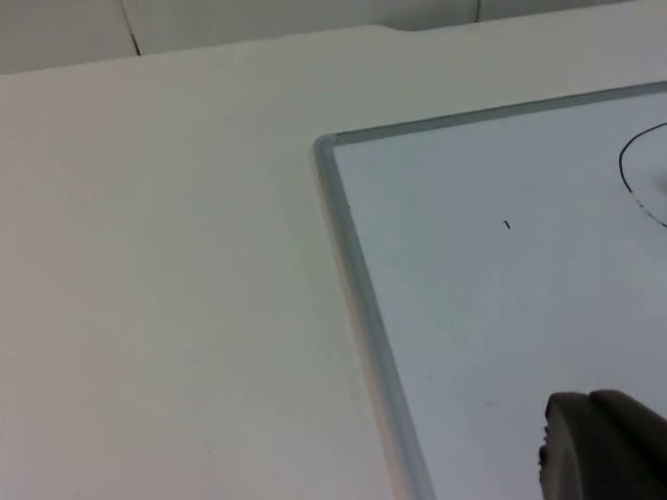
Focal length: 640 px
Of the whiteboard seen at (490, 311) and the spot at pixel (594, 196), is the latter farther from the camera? yes
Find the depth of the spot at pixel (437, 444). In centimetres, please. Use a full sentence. The spot at pixel (437, 444) lies at roughly 40.8 cm from the camera.
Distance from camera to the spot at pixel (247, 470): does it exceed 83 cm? no
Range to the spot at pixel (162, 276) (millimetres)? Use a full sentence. From where the picture was taken, the spot at pixel (162, 276) is about 508 mm away.
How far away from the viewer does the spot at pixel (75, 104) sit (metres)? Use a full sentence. The z-distance from the camera to the spot at pixel (75, 104) is 0.663 m.
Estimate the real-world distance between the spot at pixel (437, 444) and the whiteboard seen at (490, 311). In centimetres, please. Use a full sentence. The estimated distance from the whiteboard seen at (490, 311) to the spot at pixel (437, 444) is 11.3 cm.
